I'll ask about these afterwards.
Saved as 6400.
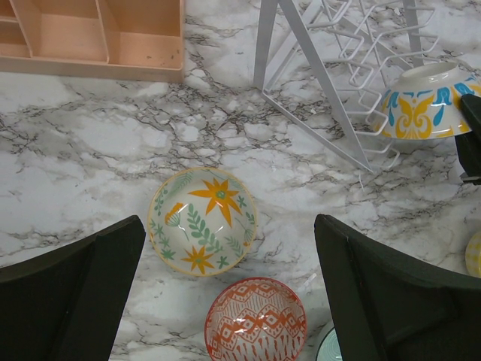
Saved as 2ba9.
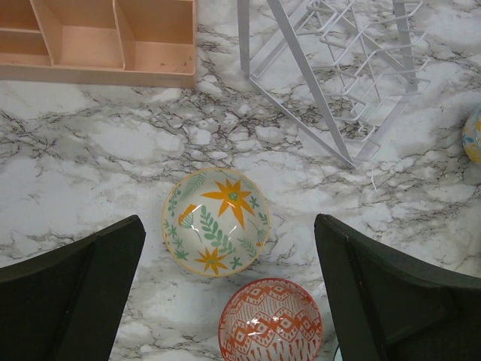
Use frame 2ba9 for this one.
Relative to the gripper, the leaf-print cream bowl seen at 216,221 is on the left.
